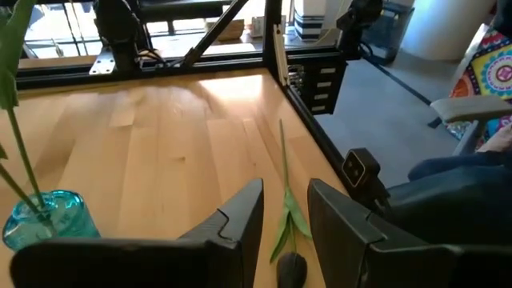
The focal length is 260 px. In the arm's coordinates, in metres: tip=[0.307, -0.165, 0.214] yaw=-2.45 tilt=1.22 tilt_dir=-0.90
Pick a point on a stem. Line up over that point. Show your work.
Stem: pixel (34, 184)
Going straight down, the gripper lands: below the picture
Offset right in the picture: about -0.236 m
Offset up in the picture: about 0.106 m
Picture right, in the arm's axes = (cos(yaw), sin(yaw)) = (cos(-2.45), sin(-2.45)) = (-0.770, -0.638)
Picture up, in the arm's axes = (-sin(yaw), cos(yaw)) = (0.638, -0.770)
Move = offset right * picture right + offset up * picture up = -0.236 * (-0.770, -0.638) + 0.106 * (0.638, -0.770) = (0.249, 0.069) m
Target = tip + move = (0.307, -0.165) + (0.249, 0.069) = (0.556, -0.096) m
Length of the move = sqrt(0.249^2 + 0.069^2) = 0.258 m
Lined up before moving (within 0.02 m)? 0.258 >= 0.02, so no
